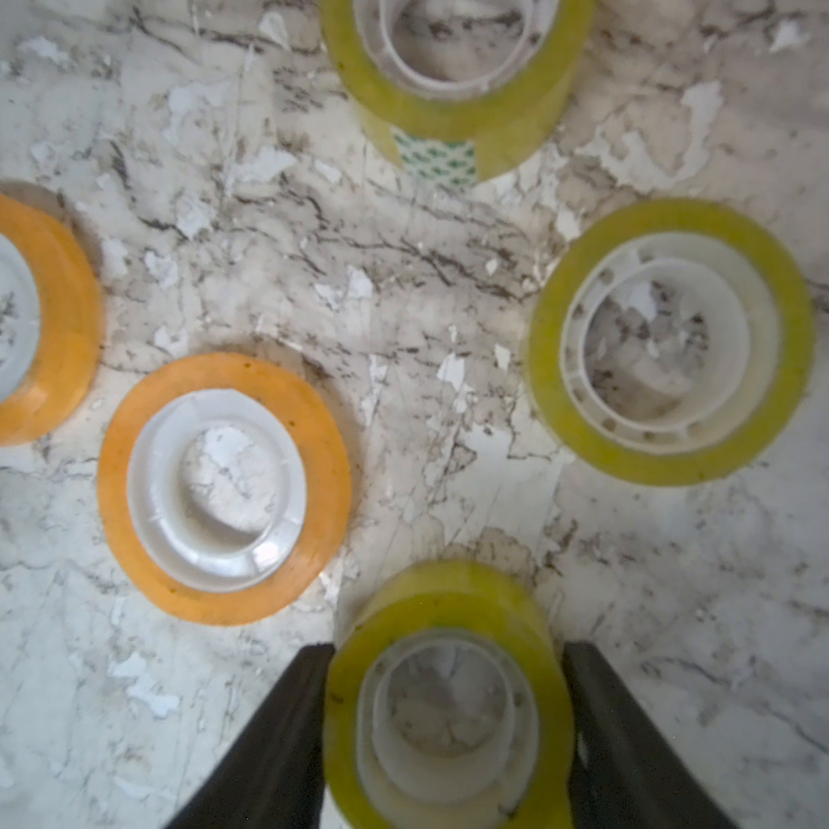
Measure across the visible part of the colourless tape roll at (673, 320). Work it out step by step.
Real span: about 4.5 cm
Edges: (554, 270), (789, 416)
Span in the image = sqrt((789 - 554)^2 + (416 - 270)^2) = 277 px
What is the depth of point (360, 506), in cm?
10.2
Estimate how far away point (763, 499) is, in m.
0.09
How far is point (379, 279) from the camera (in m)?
0.10
